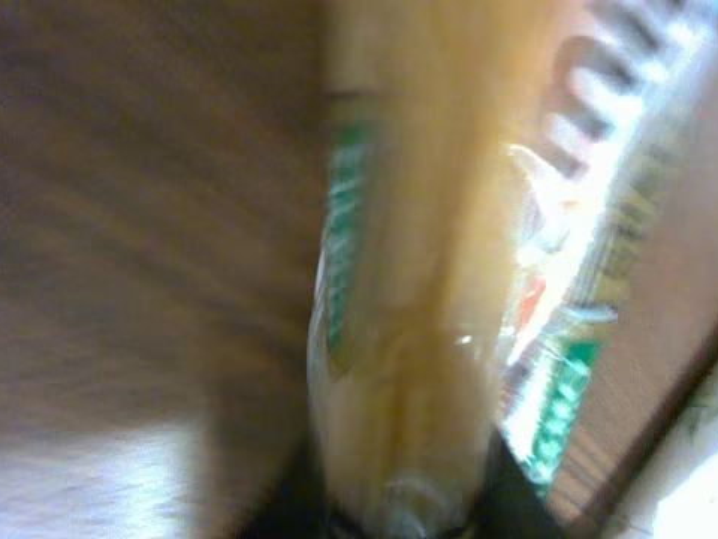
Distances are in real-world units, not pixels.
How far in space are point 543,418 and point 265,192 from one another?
0.11m

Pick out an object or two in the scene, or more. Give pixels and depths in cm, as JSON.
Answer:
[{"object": "packet", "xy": [418, 301], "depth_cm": 7.7}]

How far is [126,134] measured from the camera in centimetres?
6.9

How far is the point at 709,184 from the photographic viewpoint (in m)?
0.18

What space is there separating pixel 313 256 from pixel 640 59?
101 mm

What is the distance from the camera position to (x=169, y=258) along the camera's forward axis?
0.256 ft

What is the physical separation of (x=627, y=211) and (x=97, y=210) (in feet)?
0.48

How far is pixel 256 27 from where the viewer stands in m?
0.07

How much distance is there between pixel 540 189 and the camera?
0.11 metres

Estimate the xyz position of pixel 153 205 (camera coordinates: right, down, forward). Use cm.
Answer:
(-3.0, -0.9, 7.4)

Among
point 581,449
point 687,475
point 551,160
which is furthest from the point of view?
point 687,475

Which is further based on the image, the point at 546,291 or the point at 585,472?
the point at 585,472

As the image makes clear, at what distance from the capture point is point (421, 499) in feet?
0.23

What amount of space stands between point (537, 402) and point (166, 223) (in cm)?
11.1

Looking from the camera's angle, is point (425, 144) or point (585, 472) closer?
point (425, 144)

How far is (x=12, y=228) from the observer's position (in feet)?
0.22

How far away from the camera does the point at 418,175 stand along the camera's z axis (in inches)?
3.16

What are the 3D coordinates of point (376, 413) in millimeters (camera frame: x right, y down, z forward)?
(3, 22, 73)
